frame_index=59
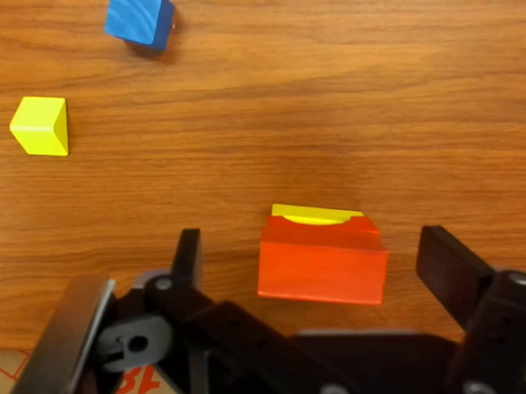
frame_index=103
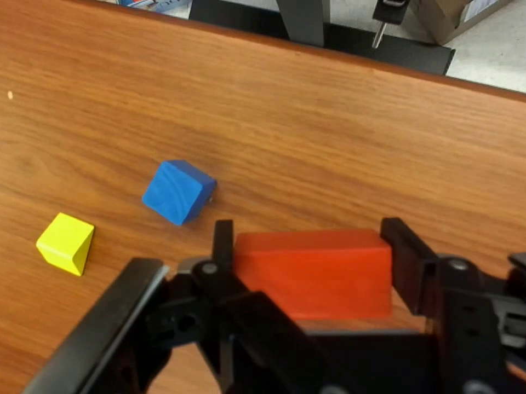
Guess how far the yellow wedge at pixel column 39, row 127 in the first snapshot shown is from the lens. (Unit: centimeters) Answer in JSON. {"value_cm": 25.6}
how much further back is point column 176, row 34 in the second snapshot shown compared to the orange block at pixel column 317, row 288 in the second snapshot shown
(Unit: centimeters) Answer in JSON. {"value_cm": 11.3}
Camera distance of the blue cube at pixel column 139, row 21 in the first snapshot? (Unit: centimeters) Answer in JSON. {"value_cm": 23.3}
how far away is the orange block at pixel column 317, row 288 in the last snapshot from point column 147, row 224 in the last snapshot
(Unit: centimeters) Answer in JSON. {"value_cm": 16.6}
